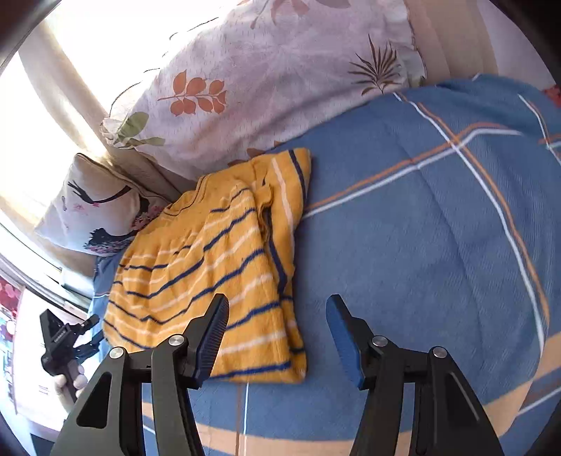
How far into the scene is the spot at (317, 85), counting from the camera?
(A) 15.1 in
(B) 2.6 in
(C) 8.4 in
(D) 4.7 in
C
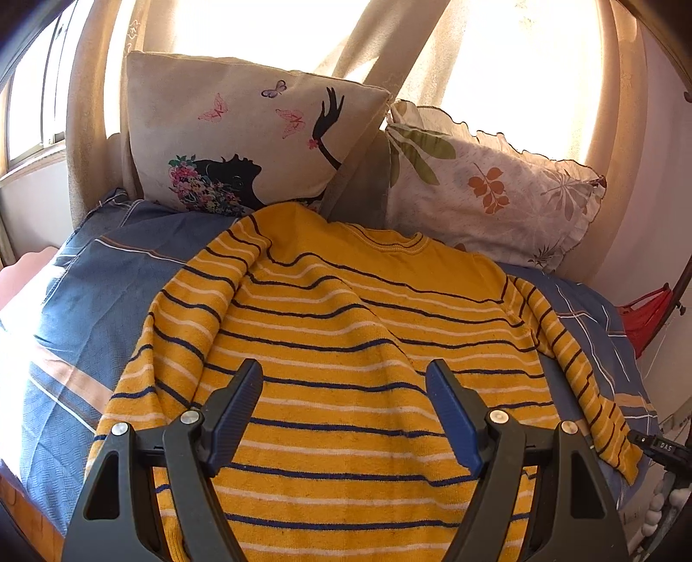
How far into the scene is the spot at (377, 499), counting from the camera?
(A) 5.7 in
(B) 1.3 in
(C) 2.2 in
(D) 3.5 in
A
